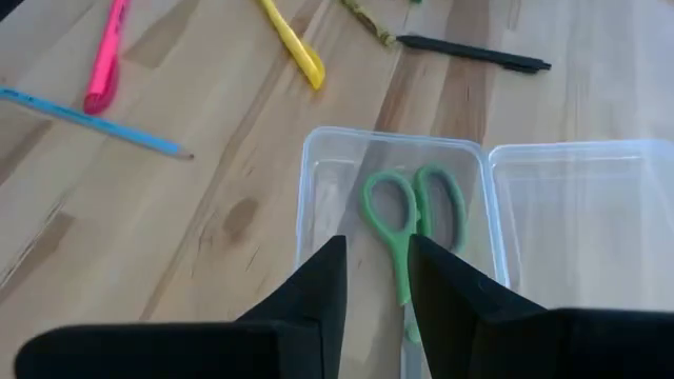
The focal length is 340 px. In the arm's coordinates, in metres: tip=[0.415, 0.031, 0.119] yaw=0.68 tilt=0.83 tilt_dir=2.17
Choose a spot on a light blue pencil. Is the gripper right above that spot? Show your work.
Light blue pencil: pixel (139, 137)
Going straight down, the gripper lands at: (341, 307)
Error right in the image ~ -0.150 m
Error up in the image ~ 0.115 m
Image right, in the arm's axes = (cos(yaw), sin(yaw)) = (cos(0.68), sin(0.68)) = (0.778, 0.629)
Image up, in the arm's axes = (-sin(yaw), cos(yaw)) = (-0.629, 0.778)
Move = error right * image right + error up * image up = -0.150 * (0.778, 0.629) + 0.115 * (-0.629, 0.778) = (-0.189, -0.005) m
New position = tip + move = (0.415, 0.031) + (-0.189, -0.005) = (0.226, 0.026) m
Distance to move = sqrt((-0.189)**2 + (-0.005)**2) = 0.189 m
Lined up (within 0.02 m)? 0.189 >= 0.02, so no
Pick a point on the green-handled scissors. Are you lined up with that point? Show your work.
Green-handled scissors: pixel (415, 190)
Going straight down, the gripper lands at: (341, 307)
Error right in the image ~ 0.053 m
Error up in the image ~ 0.083 m
Image right, in the arm's axes = (cos(yaw), sin(yaw)) = (cos(0.68), sin(0.68)) = (0.778, 0.629)
Image up, in the arm's axes = (-sin(yaw), cos(yaw)) = (-0.629, 0.778)
Move = error right * image right + error up * image up = 0.053 * (0.778, 0.629) + 0.083 * (-0.629, 0.778) = (-0.011, 0.098) m
New position = tip + move = (0.415, 0.031) + (-0.011, 0.098) = (0.404, 0.129) m
Distance to move = sqrt((-0.011)**2 + 0.098**2) = 0.099 m
Lined up (within 0.02 m)? 0.099 >= 0.02, so no
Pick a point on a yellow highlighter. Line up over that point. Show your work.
Yellow highlighter: pixel (308, 59)
Going straight down, the gripper lands at: (341, 307)
Error right in the image ~ -0.031 m
Error up in the image ~ 0.194 m
Image right, in the arm's axes = (cos(yaw), sin(yaw)) = (cos(0.68), sin(0.68)) = (0.778, 0.629)
Image up, in the arm's axes = (-sin(yaw), cos(yaw)) = (-0.629, 0.778)
Move = error right * image right + error up * image up = -0.031 * (0.778, 0.629) + 0.194 * (-0.629, 0.778) = (-0.146, 0.131) m
New position = tip + move = (0.415, 0.031) + (-0.146, 0.131) = (0.269, 0.162) m
Distance to move = sqrt((-0.146)**2 + 0.131**2) = 0.196 m
Lined up before moving (within 0.02 m)? 0.196 >= 0.02, so no
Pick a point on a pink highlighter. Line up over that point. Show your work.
Pink highlighter: pixel (101, 90)
Going straight down, the gripper lands at: (341, 307)
Error right in the image ~ -0.182 m
Error up in the image ~ 0.149 m
Image right, in the arm's axes = (cos(yaw), sin(yaw)) = (cos(0.68), sin(0.68)) = (0.778, 0.629)
Image up, in the arm's axes = (-sin(yaw), cos(yaw)) = (-0.629, 0.778)
Move = error right * image right + error up * image up = -0.182 * (0.778, 0.629) + 0.149 * (-0.629, 0.778) = (-0.235, 0.001) m
New position = tip + move = (0.415, 0.031) + (-0.235, 0.001) = (0.180, 0.032) m
Distance to move = sqrt((-0.235)**2 + 0.001**2) = 0.235 m
Lined up before moving (within 0.02 m)? 0.235 >= 0.02, so no
